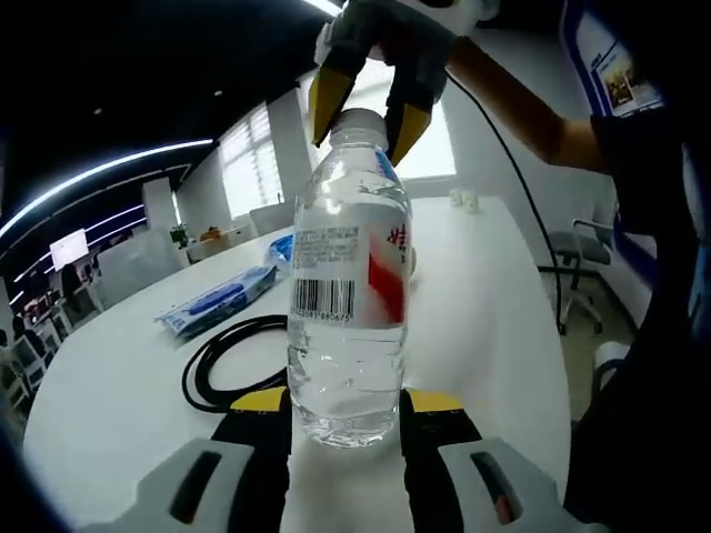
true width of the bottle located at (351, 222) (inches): 1.9
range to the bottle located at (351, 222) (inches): 3.5
